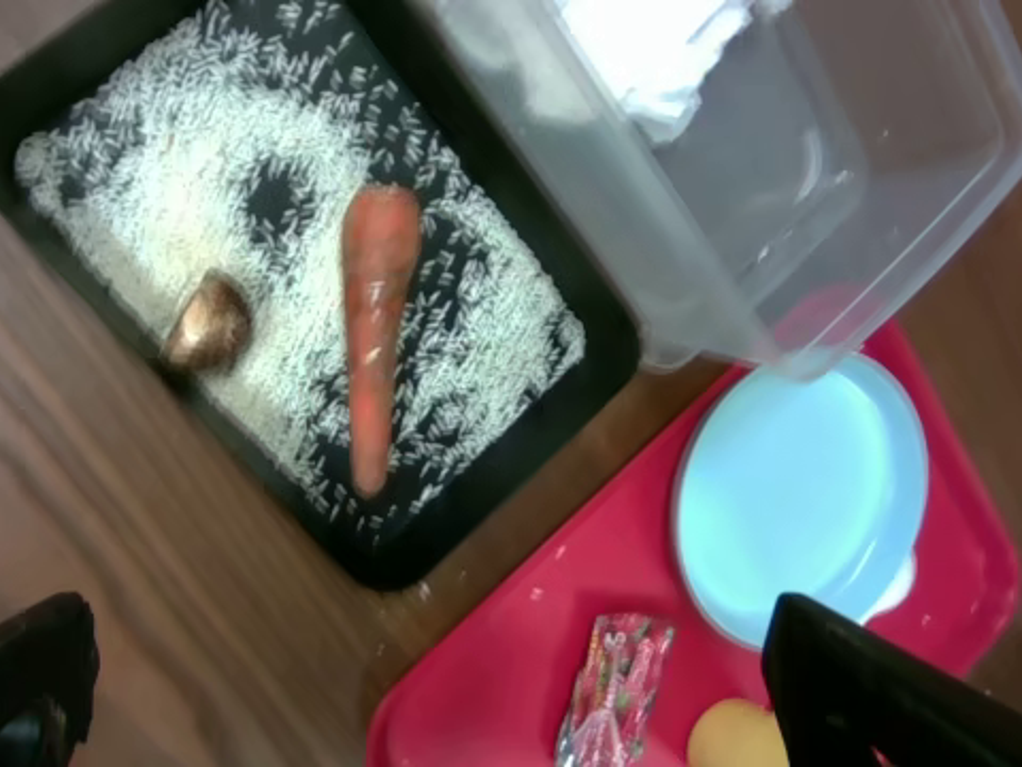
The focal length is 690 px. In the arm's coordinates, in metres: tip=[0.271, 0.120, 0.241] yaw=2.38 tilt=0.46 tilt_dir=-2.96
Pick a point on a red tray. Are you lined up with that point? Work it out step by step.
Red tray: at (469, 714)
Where the gripper would land: (288, 408)
Gap right in the image ≈ 0.097 m
Gap up in the image ≈ -0.176 m
Image right, in the arm's axes = (cos(yaw), sin(yaw)) = (cos(2.38), sin(2.38)) = (-0.724, 0.690)
Image up, in the arm's axes = (-sin(yaw), cos(yaw)) = (-0.690, -0.724)
Move = gap right × image right + gap up × image up = 0.097 × (-0.724, 0.690) + (-0.176) × (-0.690, -0.724) = (0.051, 0.194) m
New position = tip + move = (0.271, 0.120) + (0.051, 0.194) = (0.322, 0.314) m
Distance to move = √(0.051² + 0.194²) = 0.201 m
Lined up (within 0.02 m)? 0.201 ≥ 0.02, so no
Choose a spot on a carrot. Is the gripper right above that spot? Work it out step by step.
Carrot: at (380, 241)
Where the gripper would land: (288, 408)
Gap right in the image ≈ 0.037 m
Gap up in the image ≈ 0.077 m
Image right, in the arm's axes = (cos(yaw), sin(yaw)) = (cos(2.38), sin(2.38)) = (-0.724, 0.690)
Image up, in the arm's axes = (-sin(yaw), cos(yaw)) = (-0.690, -0.724)
Move = gap right × image right + gap up × image up = 0.037 × (-0.724, 0.690) + 0.077 × (-0.690, -0.724) = (-0.080, -0.030) m
New position = tip + move = (0.271, 0.120) + (-0.080, -0.030) = (0.191, 0.090) m
Distance to move = √((-0.080)² + (-0.030)²) = 0.085 m
Lined up (within 0.02 m)? 0.085 ≥ 0.02, so no
